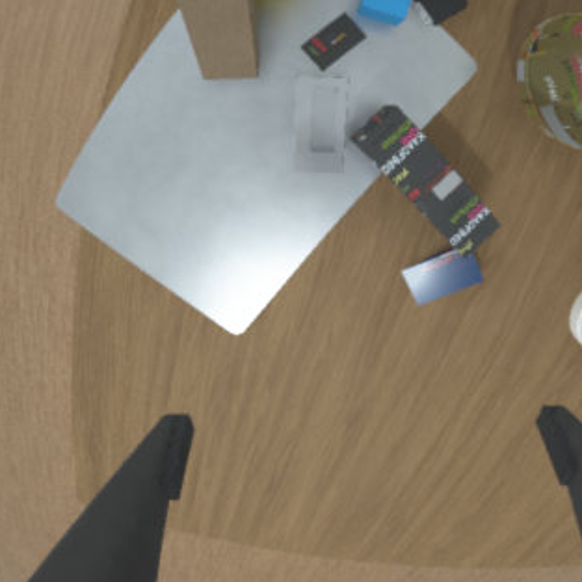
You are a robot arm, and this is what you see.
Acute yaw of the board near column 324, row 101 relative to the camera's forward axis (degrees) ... 2
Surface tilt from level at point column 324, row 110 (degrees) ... 0
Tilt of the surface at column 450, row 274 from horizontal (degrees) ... 12
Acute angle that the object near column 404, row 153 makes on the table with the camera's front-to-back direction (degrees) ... 50
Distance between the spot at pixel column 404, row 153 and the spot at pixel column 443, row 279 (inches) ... 6.1
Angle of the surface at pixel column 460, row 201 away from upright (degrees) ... 90
